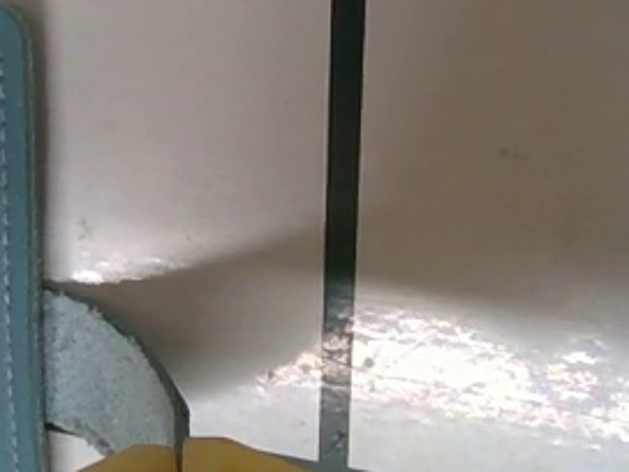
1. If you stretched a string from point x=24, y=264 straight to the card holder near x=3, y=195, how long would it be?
1.0 centimeters
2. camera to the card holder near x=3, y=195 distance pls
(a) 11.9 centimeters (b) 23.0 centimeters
(a)
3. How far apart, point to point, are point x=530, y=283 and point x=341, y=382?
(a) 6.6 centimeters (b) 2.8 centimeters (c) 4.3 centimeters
(b)
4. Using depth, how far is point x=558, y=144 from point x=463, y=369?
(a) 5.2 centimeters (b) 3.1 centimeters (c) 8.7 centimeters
(b)
